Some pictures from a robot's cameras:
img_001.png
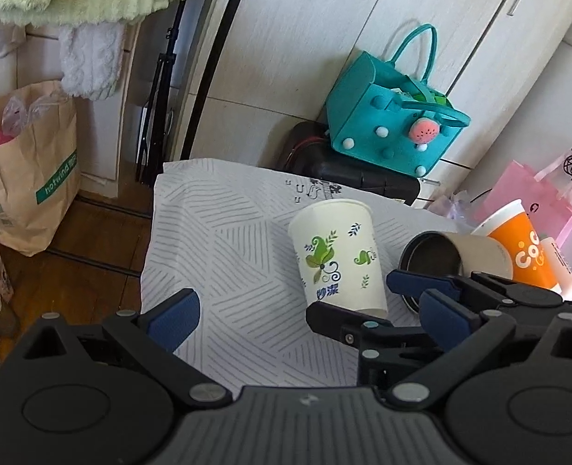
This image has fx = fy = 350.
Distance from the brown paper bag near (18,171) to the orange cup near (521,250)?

0.887 m

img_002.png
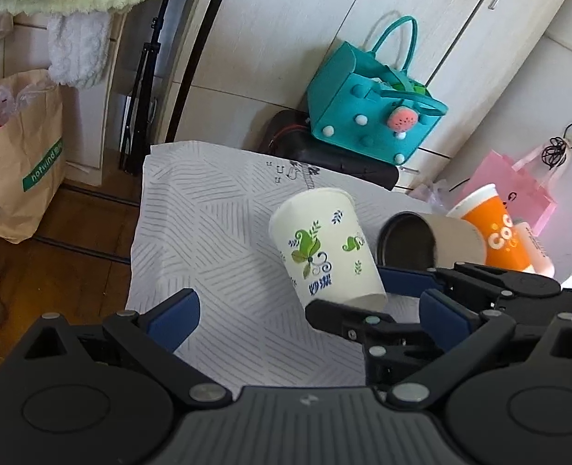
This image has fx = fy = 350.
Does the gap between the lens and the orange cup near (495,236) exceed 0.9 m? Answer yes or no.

No

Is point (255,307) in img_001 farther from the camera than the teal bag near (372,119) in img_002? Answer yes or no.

No

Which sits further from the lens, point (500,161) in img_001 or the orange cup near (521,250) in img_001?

Point (500,161) in img_001

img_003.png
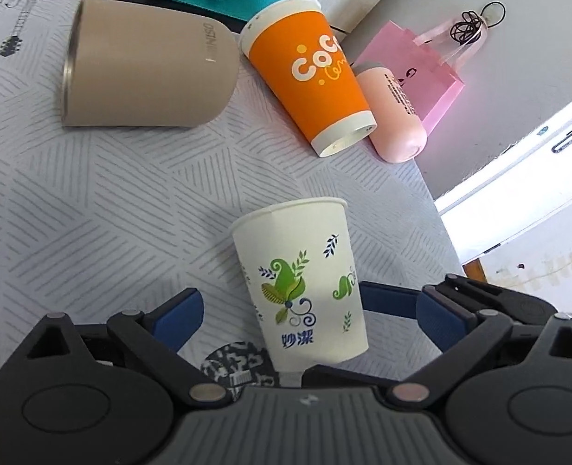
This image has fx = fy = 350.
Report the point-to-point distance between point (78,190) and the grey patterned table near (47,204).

0.021 m

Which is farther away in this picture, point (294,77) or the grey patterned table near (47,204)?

Point (294,77)

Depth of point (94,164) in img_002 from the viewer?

1.007 m

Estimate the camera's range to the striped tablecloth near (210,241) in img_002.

0.265 m

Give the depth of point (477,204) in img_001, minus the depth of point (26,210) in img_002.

0.469 m

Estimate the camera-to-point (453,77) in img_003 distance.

0.699 m

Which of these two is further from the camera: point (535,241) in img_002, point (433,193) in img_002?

Point (433,193) in img_002

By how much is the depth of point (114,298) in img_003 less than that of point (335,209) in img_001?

0.085 m

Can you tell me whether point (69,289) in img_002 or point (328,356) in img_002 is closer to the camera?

Point (328,356) in img_002

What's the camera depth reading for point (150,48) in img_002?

0.890 m

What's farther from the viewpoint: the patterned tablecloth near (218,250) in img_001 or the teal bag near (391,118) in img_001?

The teal bag

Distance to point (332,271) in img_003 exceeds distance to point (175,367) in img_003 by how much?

0.094 m

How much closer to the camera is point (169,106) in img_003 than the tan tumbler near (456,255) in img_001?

0.081 m

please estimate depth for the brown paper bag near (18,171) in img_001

0.558 m

